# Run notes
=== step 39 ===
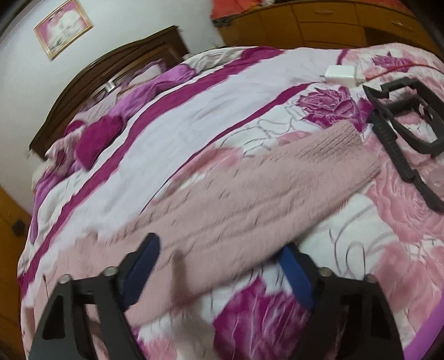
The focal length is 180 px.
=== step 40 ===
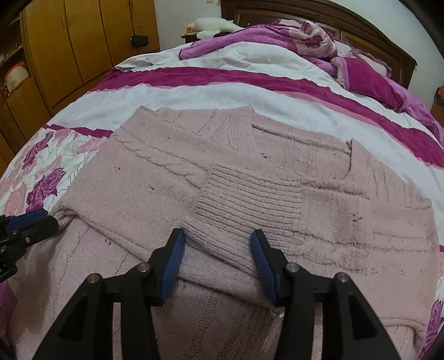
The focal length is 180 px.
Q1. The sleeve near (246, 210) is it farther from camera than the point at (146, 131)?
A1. Nope.

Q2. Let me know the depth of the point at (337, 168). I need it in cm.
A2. 16.6 centimetres.

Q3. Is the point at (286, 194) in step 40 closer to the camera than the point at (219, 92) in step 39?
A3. Yep.

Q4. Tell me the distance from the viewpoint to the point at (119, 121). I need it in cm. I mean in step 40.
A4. 23.6 centimetres.

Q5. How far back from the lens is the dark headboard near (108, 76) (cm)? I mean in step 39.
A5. 126.9 centimetres.

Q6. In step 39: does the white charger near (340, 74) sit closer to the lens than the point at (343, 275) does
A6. Nope.

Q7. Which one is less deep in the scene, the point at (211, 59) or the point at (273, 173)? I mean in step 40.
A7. The point at (273, 173).

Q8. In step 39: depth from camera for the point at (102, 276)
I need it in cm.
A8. 6.1 centimetres.

